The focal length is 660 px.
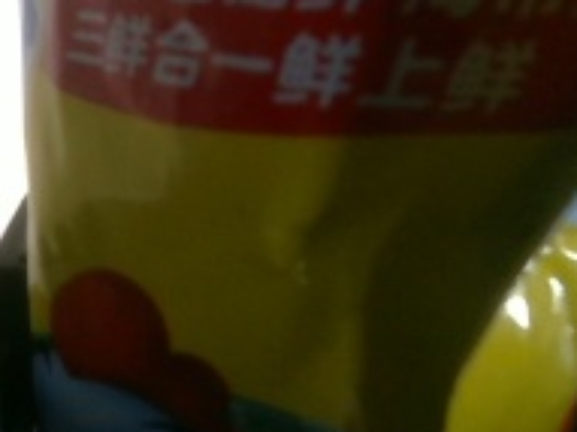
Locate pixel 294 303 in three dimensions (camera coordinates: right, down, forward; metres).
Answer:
(0.000, 0.007, 0.058)

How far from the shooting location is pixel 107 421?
0.07m

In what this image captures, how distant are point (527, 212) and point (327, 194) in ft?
0.06

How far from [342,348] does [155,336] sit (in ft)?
0.06

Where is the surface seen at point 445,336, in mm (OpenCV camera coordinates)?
(13, 10, 60)

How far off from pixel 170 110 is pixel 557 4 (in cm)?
3.0

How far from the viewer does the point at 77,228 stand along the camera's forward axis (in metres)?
0.06

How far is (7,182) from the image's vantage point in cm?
49.6

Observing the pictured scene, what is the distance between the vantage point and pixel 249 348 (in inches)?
2.34

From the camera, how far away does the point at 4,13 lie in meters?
0.36

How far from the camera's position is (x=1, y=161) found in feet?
1.53

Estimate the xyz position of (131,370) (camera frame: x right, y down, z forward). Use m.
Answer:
(-0.015, 0.015, 0.063)

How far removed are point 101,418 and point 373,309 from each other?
0.096 ft

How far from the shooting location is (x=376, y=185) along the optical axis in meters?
0.06

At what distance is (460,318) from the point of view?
0.06 m

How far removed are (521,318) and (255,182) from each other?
0.091 feet

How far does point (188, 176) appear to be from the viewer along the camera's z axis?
0.183 ft
